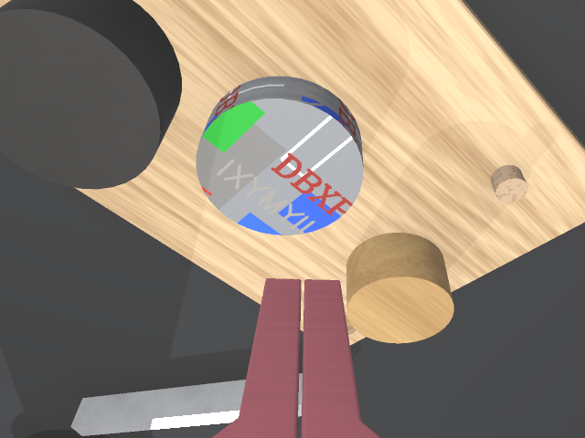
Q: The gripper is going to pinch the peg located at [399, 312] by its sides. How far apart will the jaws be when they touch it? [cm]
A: 3.4 centimetres
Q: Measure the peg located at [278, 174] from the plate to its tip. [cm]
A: 1.2 centimetres
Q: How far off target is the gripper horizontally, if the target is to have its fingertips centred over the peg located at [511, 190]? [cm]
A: 5.6 centimetres
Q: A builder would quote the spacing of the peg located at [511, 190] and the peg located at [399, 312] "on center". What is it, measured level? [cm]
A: 4.9 centimetres
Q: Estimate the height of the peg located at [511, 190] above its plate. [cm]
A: 0.6 centimetres
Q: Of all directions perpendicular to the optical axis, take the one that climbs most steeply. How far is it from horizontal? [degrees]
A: 41 deg
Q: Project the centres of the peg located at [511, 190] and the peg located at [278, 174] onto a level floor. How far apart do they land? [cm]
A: 6.6 centimetres
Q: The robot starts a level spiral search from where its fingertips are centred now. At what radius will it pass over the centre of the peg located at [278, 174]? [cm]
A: 1.0 centimetres
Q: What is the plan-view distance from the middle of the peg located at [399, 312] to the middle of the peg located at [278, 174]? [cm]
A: 6.1 centimetres
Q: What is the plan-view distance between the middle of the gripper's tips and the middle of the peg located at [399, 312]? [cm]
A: 5.2 centimetres
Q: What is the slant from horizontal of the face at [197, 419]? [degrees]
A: 1 deg
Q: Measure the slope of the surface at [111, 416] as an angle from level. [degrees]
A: 90 deg
